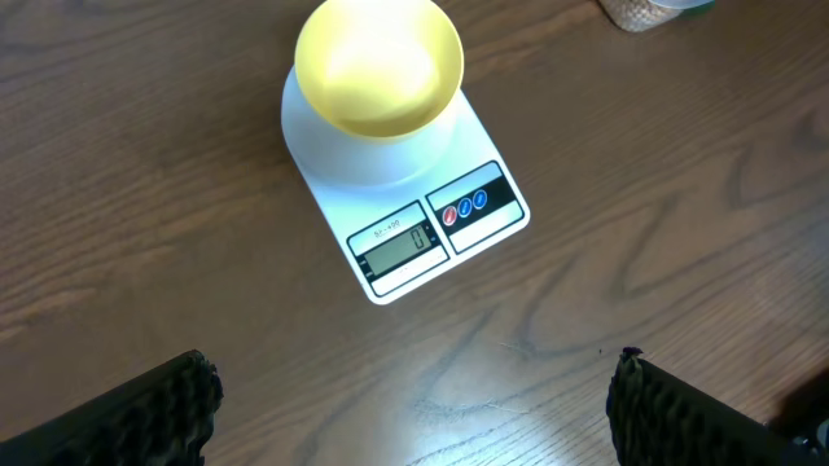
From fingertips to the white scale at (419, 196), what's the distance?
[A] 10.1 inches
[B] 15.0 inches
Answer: [A] 10.1 inches
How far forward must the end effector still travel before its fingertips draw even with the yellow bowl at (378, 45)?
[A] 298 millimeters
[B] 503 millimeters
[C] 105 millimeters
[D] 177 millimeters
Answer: [A] 298 millimeters
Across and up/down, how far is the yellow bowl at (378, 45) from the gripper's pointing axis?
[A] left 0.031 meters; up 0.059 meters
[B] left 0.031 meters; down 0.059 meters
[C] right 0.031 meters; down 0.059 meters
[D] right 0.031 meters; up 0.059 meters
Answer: [A] left 0.031 meters; up 0.059 meters
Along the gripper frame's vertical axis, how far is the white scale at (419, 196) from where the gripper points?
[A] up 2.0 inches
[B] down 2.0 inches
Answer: [B] down 2.0 inches
